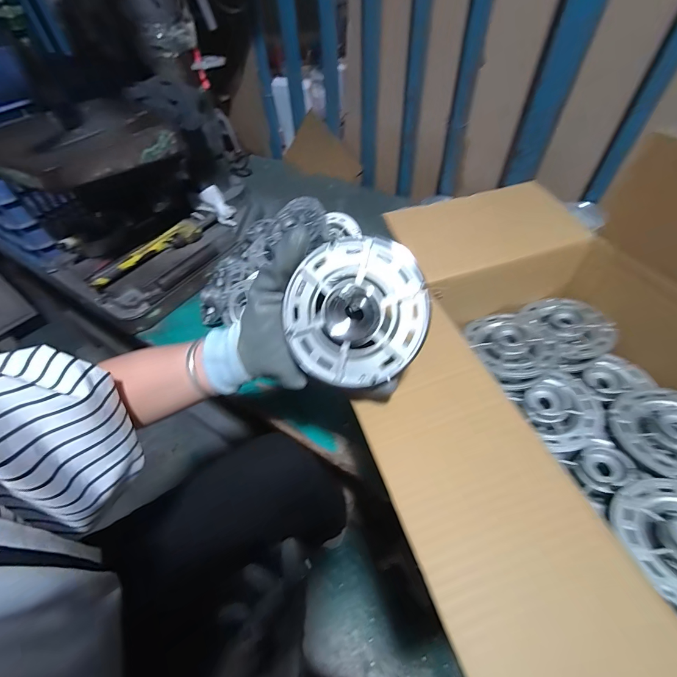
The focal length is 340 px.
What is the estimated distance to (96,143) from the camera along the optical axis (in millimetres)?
549

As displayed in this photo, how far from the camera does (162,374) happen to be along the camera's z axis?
13.01 inches

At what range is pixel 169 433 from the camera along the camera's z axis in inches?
50.62

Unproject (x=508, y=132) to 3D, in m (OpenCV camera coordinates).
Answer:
(0.398, -0.484, 0.797)

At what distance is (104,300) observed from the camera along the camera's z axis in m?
0.68

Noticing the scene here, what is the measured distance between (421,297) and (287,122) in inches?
43.87

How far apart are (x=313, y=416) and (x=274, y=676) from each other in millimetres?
301

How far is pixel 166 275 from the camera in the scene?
676mm

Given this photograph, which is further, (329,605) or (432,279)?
(329,605)

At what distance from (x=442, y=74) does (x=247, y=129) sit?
0.65 m

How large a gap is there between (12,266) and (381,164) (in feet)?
6.53

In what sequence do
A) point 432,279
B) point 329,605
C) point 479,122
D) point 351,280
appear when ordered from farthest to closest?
point 329,605
point 479,122
point 432,279
point 351,280

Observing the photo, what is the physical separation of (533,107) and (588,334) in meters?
0.52

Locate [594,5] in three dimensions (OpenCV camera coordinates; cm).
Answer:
(42.7, -55.5, 56.7)

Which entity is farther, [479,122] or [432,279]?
[479,122]

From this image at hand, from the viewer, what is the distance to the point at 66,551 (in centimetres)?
24.5

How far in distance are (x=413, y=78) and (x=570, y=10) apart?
1.028 feet

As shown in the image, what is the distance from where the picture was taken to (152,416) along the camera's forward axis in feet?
1.12

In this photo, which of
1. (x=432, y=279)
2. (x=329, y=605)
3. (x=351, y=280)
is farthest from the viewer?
(x=329, y=605)

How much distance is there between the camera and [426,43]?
0.74 meters

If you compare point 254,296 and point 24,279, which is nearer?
point 254,296

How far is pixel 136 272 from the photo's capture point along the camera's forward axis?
0.69m

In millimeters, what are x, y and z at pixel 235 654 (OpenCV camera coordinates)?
(-81, 249, 268)
